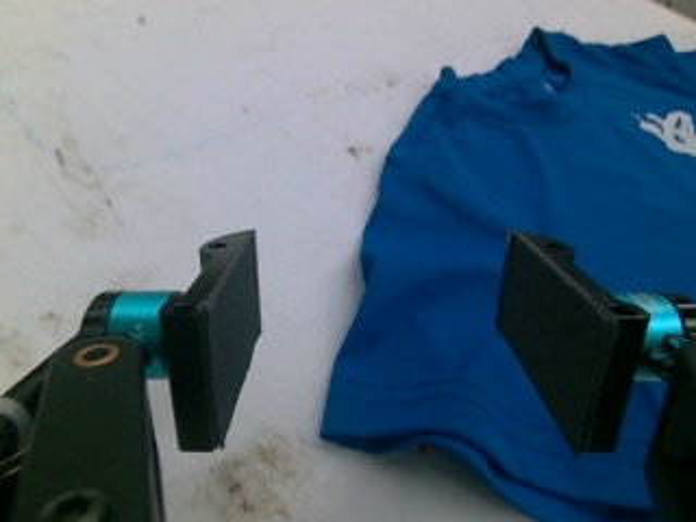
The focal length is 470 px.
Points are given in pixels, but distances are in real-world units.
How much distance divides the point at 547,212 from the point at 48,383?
221mm

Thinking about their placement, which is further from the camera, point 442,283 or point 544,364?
point 442,283

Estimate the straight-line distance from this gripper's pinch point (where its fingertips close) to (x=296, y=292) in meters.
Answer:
0.064

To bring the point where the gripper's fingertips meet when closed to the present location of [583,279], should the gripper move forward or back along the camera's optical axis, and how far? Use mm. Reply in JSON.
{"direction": "back", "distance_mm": 27}

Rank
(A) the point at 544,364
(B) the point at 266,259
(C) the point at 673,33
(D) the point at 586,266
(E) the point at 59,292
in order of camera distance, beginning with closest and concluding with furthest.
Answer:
(A) the point at 544,364
(E) the point at 59,292
(B) the point at 266,259
(D) the point at 586,266
(C) the point at 673,33

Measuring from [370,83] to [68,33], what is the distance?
6.56 inches

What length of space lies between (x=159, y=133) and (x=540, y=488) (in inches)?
8.01

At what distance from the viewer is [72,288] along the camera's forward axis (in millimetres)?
153

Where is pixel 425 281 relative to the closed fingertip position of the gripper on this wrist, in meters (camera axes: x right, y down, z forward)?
(0.022, 0.000, 0.070)

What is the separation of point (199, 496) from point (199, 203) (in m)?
0.110

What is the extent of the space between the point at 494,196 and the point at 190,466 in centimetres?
17.6

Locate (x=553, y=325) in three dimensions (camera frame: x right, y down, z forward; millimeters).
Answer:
(39, 12, 89)

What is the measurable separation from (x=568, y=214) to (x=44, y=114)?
9.75 inches

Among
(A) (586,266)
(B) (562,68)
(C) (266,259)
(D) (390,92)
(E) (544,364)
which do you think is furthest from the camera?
(B) (562,68)

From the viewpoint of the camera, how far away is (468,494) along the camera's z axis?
0.457 ft

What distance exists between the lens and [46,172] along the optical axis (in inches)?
7.18

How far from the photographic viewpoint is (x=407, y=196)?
0.694ft

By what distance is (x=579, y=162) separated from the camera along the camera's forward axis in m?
0.270

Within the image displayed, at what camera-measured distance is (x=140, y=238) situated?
0.172m

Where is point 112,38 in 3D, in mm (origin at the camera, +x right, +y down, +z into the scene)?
(-129, -122, 253)

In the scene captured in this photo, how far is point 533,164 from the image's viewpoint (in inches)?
10.15

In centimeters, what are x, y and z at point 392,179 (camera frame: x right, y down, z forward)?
(2.0, -3.7, 21.7)

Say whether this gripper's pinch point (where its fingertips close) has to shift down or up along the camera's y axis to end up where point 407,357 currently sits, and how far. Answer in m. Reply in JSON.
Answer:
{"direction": "down", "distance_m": 0.025}

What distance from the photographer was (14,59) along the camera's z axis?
8.79 inches

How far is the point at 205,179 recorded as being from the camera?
19.9cm

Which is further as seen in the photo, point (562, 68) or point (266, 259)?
point (562, 68)

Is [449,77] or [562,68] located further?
[562,68]
